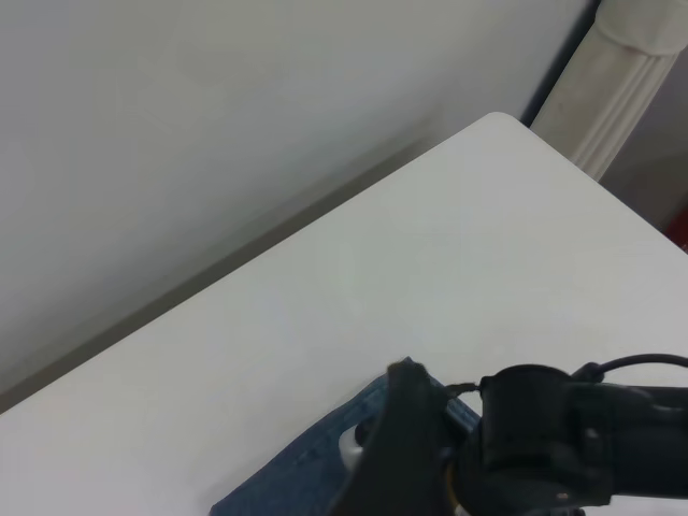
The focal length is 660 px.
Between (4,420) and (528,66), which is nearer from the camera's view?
(4,420)

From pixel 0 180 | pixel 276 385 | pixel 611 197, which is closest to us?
pixel 0 180

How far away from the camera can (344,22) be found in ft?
2.040

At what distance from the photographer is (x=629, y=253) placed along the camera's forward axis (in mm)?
810

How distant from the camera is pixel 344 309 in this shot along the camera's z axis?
2.240ft

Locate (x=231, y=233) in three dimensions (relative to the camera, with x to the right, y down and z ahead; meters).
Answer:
(-0.135, -0.036, 0.745)

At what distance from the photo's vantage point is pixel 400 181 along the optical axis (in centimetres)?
80.2

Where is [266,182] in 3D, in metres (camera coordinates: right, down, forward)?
(-0.093, -0.092, 0.722)

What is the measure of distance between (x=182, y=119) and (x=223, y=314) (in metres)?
0.202

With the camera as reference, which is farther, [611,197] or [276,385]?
[611,197]

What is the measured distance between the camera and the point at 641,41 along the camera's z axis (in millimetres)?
1121

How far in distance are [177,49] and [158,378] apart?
0.292m

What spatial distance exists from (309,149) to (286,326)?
0.692 feet

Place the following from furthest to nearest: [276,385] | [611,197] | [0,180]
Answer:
[611,197], [276,385], [0,180]

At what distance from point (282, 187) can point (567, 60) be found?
766mm

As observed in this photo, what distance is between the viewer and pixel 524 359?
691mm

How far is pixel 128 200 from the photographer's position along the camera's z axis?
56.8 centimetres

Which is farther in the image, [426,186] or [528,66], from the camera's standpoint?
[528,66]

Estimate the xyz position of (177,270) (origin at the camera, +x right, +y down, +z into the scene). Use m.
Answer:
(-0.187, 0.005, 0.712)

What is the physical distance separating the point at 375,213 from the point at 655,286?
34.3 centimetres

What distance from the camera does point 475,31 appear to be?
862 millimetres

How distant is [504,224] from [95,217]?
467 millimetres

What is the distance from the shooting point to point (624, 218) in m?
0.842
